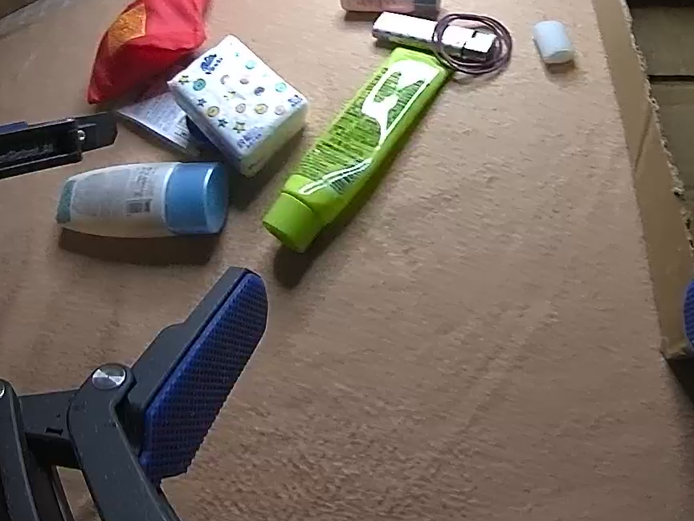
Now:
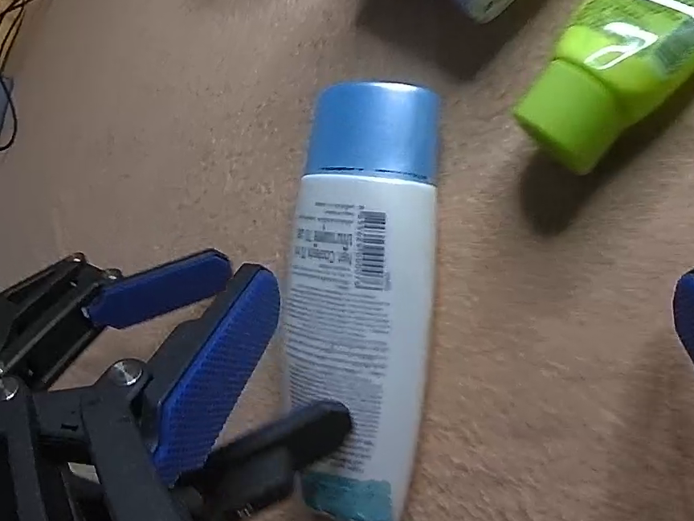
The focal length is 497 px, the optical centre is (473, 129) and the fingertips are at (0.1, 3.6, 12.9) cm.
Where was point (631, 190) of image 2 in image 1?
[330, 260]
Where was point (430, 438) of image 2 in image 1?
[240, 417]
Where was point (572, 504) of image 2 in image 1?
[329, 446]
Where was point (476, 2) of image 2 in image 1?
[244, 164]
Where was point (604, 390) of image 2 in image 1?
[332, 370]
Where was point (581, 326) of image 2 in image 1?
[313, 335]
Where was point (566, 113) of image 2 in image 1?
[286, 218]
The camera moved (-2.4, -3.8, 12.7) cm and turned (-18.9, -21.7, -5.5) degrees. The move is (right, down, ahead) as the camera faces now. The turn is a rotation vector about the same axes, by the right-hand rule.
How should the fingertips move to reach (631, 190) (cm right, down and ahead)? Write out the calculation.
Same point in image 1: (330, 260)
Lens distortion: too large to triangulate
Estimated depth ≈ 13.7 cm
Right of the camera ≈ 4.5 cm
Down from the camera ≈ 1.8 cm
From the fingertips = (right, down, depth) − fingertips = (4.5, 1.8, 13.7) − (0.1, 3.6, 12.9) = (4.4, -1.8, 0.8) cm
Is that point where the fingertips would close? maybe
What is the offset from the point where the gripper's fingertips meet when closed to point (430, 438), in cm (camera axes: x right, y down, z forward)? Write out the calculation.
Same point in image 1: (240, 417)
Lens distortion: too large to triangulate
Estimated depth ≈ 13.4 cm
Right of the camera ≈ -1.4 cm
Down from the camera ≈ 9.7 cm
From the fingertips = (right, down, depth) − fingertips = (-1.4, 9.7, 13.4) − (0.1, 3.6, 12.9) = (-1.5, 6.1, 0.5) cm
Is that point where the fingertips would close? no
